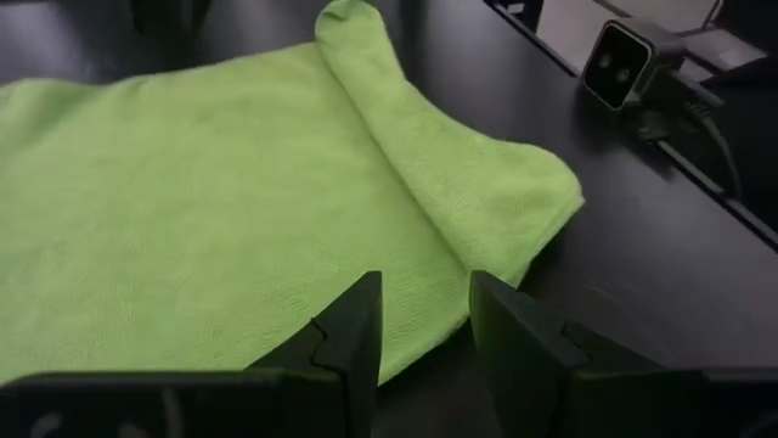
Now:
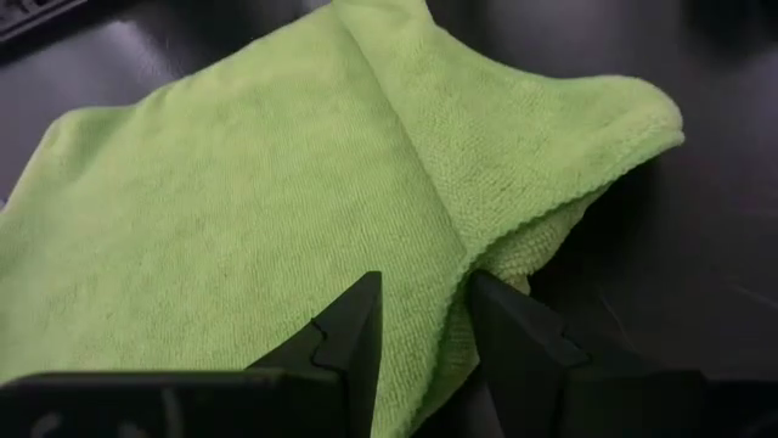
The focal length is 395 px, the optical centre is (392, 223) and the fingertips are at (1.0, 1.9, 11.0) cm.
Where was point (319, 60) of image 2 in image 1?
[303, 88]
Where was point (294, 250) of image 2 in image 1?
[283, 237]
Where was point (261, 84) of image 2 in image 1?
[248, 97]
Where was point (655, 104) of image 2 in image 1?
[565, 174]
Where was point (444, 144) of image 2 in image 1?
[421, 171]
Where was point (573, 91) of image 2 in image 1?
[508, 151]
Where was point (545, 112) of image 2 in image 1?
[492, 162]
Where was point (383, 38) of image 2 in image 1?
[369, 85]
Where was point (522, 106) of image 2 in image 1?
[476, 155]
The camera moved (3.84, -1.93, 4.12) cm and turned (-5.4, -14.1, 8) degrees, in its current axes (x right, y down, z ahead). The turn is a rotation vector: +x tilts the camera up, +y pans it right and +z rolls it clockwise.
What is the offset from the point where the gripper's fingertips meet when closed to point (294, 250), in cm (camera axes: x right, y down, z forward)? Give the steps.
Same point in image 1: (283, 237)
Lens distortion: small
Corrected for the turn = (283, 237) rotated by (5.4, 14.1, -8) degrees = (383, 208)
Parallax in x = 383 - 294 = 89 px
Pixels from centre = 383 - 392 = -9 px
Depth = (focal length × move right - pixels from centre × move ahead) / parallax = (395 × 3.84 - (-9) × 4.12) / 89 = (1516.8 - (-37.08)) / 89 = 1553.88 / 89 = 17.5 cm
Right of the camera = (x - centre x) × depth / focal length = (294 - 392) × 17.5 / 395 = -4.3 cm
Down from the camera = (y - centre y) × depth / focal length = (250 - 223) × 17.5 / 395 = 1.2 cm
Offset = (right, down, depth) - fingertips = (-4.3, 1.2, 17.5) - (1.0, 1.9, 11.0) = (-5.3, -0.7, 6.5) cm
Between the fingers? no
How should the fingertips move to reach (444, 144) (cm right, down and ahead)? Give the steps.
Same point in image 1: (421, 171)
Lens distortion: small
Corrected for the turn = (421, 171) rotated by (5.4, 14.1, -8) degrees = (513, 118)
Parallax in x = 513 - 444 = 69 px
Pixels from centre = 513 - 392 = 121 px
Depth = (focal length × move right - pixels from centre × move ahead) / parallax = (395 × 3.84 - 121 × 4.12) / 69 = (1516.8 - 498.52) / 69 = 1018.28 / 69 = 14.8 cm
Right of the camera = (x - centre x) × depth / focal length = (444 - 392) × 14.8 / 395 = 1.9 cm
Down from the camera = (y - centre y) × depth / focal length = (144 - 223) × 14.8 / 395 = -3.0 cm
Offset = (right, down, depth) - fingertips = (1.9, -3.0, 14.8) - (1.0, 1.9, 11.0) = (0.9, -4.9, 3.8) cm
Between the fingers? no
